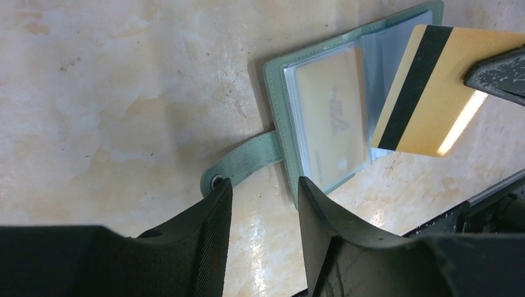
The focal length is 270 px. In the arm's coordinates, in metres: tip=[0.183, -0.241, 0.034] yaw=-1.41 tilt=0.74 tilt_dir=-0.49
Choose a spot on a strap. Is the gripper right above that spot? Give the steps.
Strap: at (257, 154)
Going straight down, the gripper lands at: (251, 171)
Offset right in the picture ≈ 0.004 m
Offset up in the picture ≈ 0.011 m
Picture right, in the arm's axes = (cos(yaw), sin(yaw)) = (cos(-1.41), sin(-1.41)) = (0.160, -0.987)
Picture up, in the arm's axes = (-sin(yaw), cos(yaw)) = (0.987, 0.160)
Move = offset right · picture right + offset up · picture up = 0.004 · (0.160, -0.987) + 0.011 · (0.987, 0.160) = (0.011, -0.002) m
Goal = tip + move = (0.183, -0.241) + (0.011, -0.002) = (0.194, -0.243) m
Distance to move = √(0.011² + (-0.002)²) = 0.011 m
Lined up (within 0.02 m)? 0.011 < 0.02, so yes
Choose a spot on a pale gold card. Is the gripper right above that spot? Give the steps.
Pale gold card: at (329, 78)
Going straight down, the gripper lands at: (251, 171)
Offset right in the picture ≈ 0.048 m
Offset up in the picture ≈ 0.055 m
Picture right, in the arm's axes = (cos(yaw), sin(yaw)) = (cos(-1.41), sin(-1.41)) = (0.160, -0.987)
Picture up, in the arm's axes = (-sin(yaw), cos(yaw)) = (0.987, 0.160)
Move = offset right · picture right + offset up · picture up = 0.048 · (0.160, -0.987) + 0.055 · (0.987, 0.160) = (0.062, -0.039) m
Goal = tip + move = (0.183, -0.241) + (0.062, -0.039) = (0.245, -0.280) m
Distance to move = √(0.062² + (-0.039)²) = 0.073 m
Lined up (within 0.02 m)? 0.073 ≥ 0.02, so no
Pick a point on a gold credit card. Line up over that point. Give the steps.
Gold credit card: at (433, 105)
Going straight down, the gripper lands at: (251, 171)
Offset right in the picture ≈ 0.103 m
Offset up in the picture ≈ 0.040 m
Picture right, in the arm's axes = (cos(yaw), sin(yaw)) = (cos(-1.41), sin(-1.41)) = (0.160, -0.987)
Picture up, in the arm's axes = (-sin(yaw), cos(yaw)) = (0.987, 0.160)
Move = offset right · picture right + offset up · picture up = 0.103 · (0.160, -0.987) + 0.040 · (0.987, 0.160) = (0.056, -0.095) m
Goal = tip + move = (0.183, -0.241) + (0.056, -0.095) = (0.239, -0.336) m
Distance to move = √(0.056² + (-0.095)²) = 0.110 m
Lined up before the move (within 0.02 m)? 0.110 ≥ 0.02, so no
